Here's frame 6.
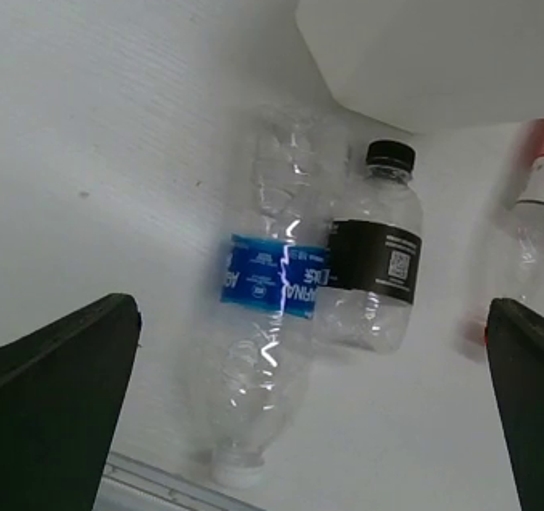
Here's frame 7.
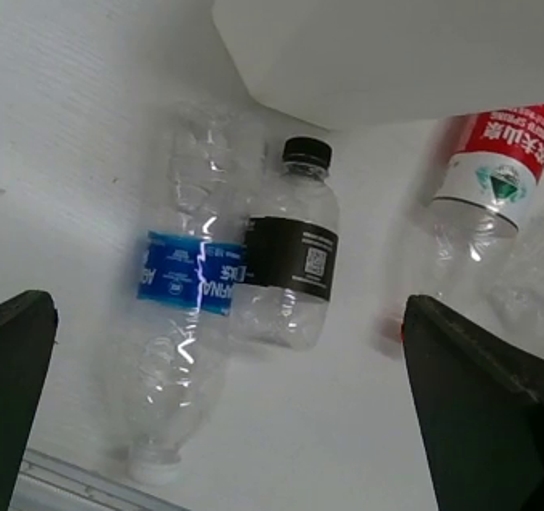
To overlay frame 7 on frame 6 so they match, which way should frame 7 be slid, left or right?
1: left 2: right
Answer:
2
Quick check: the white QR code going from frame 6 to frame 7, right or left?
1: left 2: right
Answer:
1
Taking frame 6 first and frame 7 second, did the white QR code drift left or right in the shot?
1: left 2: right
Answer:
1
